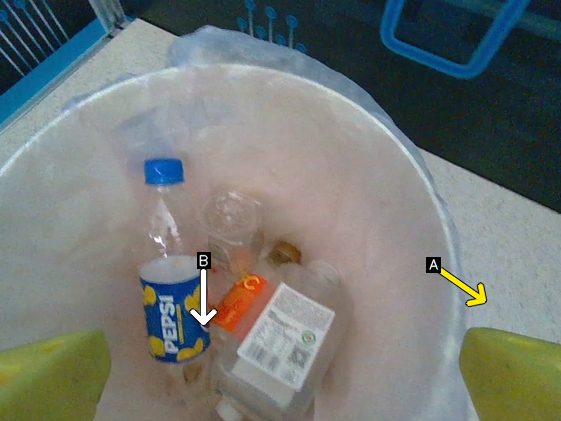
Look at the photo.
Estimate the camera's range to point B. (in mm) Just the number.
315
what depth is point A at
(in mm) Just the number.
464
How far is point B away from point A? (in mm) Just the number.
368
